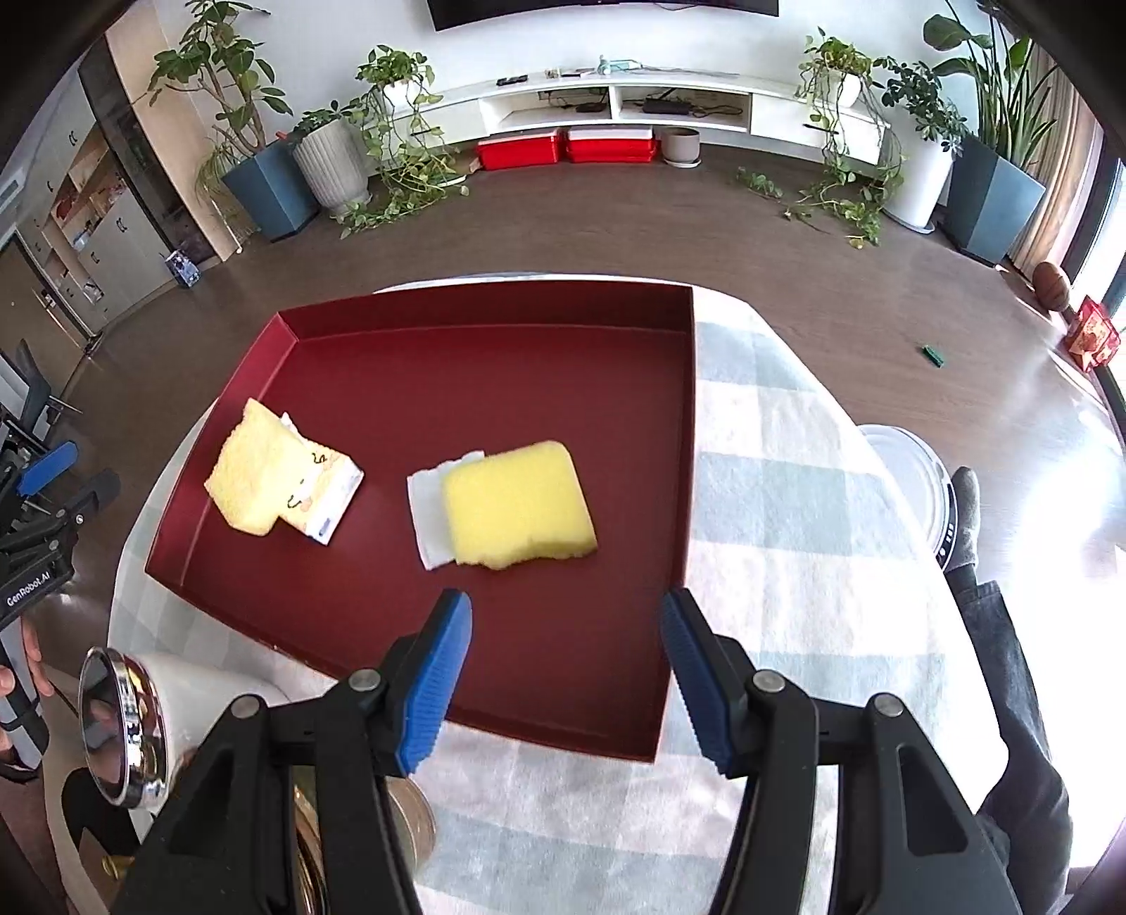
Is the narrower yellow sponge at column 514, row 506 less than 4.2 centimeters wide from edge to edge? no
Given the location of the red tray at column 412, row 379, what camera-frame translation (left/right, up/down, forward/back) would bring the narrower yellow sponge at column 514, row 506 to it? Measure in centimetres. left 8.3 centimeters; up 8.5 centimeters; forward 8.4 centimeters
